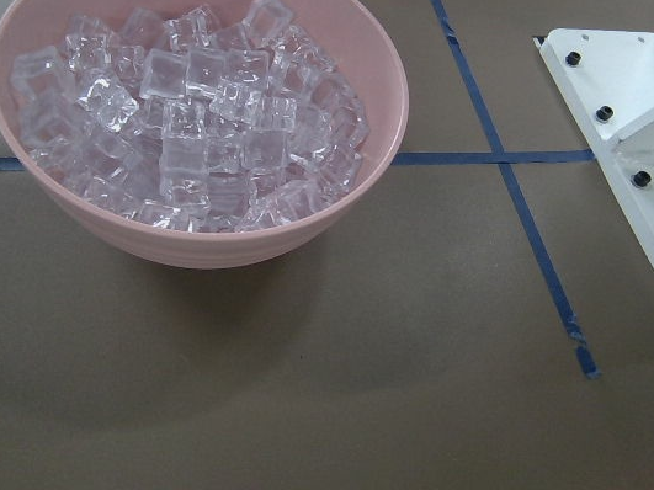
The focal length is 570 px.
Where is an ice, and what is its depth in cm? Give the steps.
Position in the image: (267, 19)
Opposite edges: (247, 36), (281, 2)
Span in pixels = sqrt((281 - 247)^2 + (36 - 2)^2) = 48 px
Physical span: about 2.8 cm
Depth = focal length * physical span / span in pixels = 570 * 2.8 / 48 = 33.2 cm
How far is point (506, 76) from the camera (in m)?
0.468
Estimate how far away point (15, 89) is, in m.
0.263
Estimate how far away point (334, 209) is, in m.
0.245
